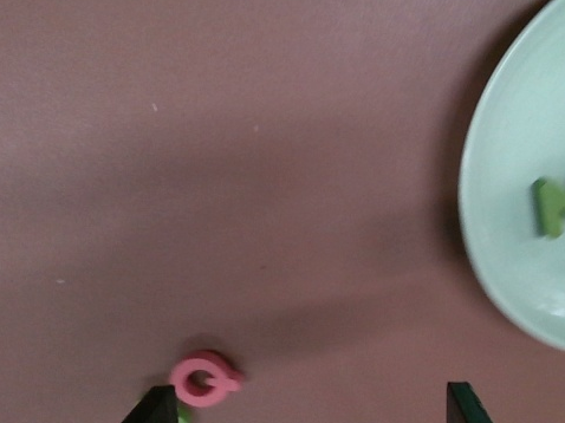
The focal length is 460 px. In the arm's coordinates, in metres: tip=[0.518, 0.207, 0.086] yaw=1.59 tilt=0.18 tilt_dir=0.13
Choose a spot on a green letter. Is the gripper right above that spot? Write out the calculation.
Green letter: pixel (556, 205)
Going straight down, the gripper lands at: (316, 286)
Error right in the picture ≈ 0.124 m
Error up in the picture ≈ 0.046 m
Picture right, in the arm's axes = (cos(yaw), sin(yaw)) = (cos(1.59), sin(1.59)) = (-0.019, 1.000)
Picture up, in the arm's axes = (-sin(yaw), cos(yaw)) = (-1.000, -0.019)
Move = error right × picture right + error up × picture up = 0.124 × (-0.019, 1.000) + 0.046 × (-1.000, -0.019) = (-0.048, 0.123) m
New position = tip + move = (0.518, 0.207) + (-0.048, 0.123) = (0.470, 0.330) m
Length of the move = √((-0.048)² + 0.123²) = 0.132 m
Lined up (within 0.02 m)? 0.132 ≥ 0.02, so no
